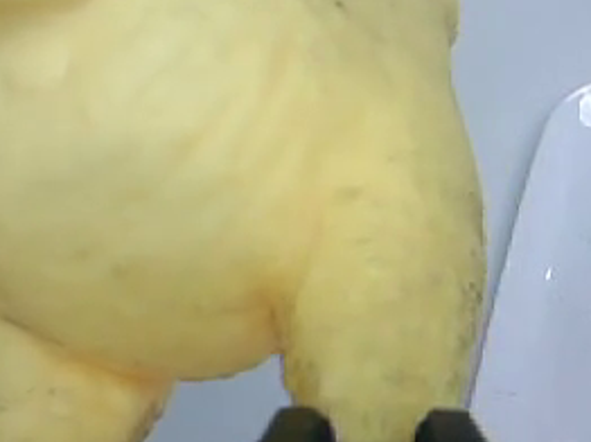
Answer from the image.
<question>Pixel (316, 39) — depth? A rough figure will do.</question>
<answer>0.14 m</answer>
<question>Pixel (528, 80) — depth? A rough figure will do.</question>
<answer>0.57 m</answer>
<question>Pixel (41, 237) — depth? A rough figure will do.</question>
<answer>0.13 m</answer>
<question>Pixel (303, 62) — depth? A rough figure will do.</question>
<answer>0.14 m</answer>
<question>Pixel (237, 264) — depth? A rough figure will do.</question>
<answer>0.13 m</answer>
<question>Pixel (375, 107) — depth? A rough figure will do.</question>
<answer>0.14 m</answer>
